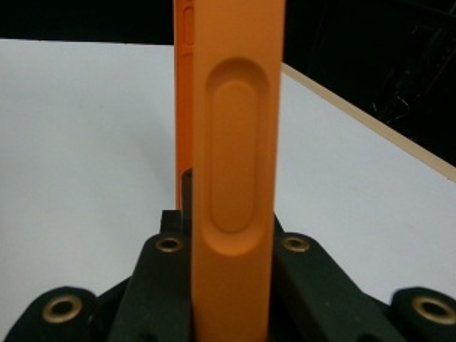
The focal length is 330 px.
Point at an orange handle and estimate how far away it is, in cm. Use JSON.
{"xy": [239, 20], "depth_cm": 4.5}
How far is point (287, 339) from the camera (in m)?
0.062
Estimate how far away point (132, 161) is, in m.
0.283
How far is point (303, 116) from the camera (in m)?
0.429
